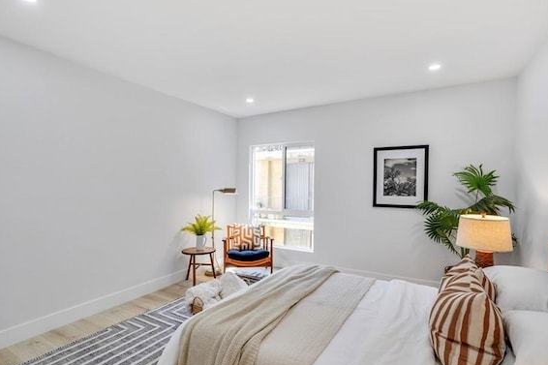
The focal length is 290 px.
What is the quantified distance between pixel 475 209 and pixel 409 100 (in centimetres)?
160

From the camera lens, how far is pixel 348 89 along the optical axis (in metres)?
3.77

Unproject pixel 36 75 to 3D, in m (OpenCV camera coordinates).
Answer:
(-2.17, -0.98, 2.55)

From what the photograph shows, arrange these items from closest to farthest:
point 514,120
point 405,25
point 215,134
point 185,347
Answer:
point 185,347 < point 405,25 < point 514,120 < point 215,134

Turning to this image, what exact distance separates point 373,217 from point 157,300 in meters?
3.02

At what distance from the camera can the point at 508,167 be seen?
11.3 ft

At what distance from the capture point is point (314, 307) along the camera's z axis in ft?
6.51

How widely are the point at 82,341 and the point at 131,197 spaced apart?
155cm

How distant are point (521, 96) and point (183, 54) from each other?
3516mm

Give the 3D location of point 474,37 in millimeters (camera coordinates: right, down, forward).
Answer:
(1646, -1192, 2490)

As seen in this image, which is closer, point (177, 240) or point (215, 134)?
point (177, 240)

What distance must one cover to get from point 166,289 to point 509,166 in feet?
14.4

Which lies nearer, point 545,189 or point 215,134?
point 545,189

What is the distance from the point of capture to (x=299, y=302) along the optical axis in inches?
80.9

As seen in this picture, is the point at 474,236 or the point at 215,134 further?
the point at 215,134

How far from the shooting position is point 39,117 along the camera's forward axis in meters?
2.56

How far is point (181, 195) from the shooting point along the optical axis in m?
4.11

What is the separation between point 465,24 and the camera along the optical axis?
2.29 meters

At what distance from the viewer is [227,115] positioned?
5.02m

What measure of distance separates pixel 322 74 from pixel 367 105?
123 cm

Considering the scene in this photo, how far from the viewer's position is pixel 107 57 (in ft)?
9.03

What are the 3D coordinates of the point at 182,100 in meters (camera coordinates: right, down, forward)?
(-1.32, -1.18, 4.11)

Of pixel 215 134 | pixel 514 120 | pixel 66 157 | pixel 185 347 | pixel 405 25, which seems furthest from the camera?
pixel 215 134
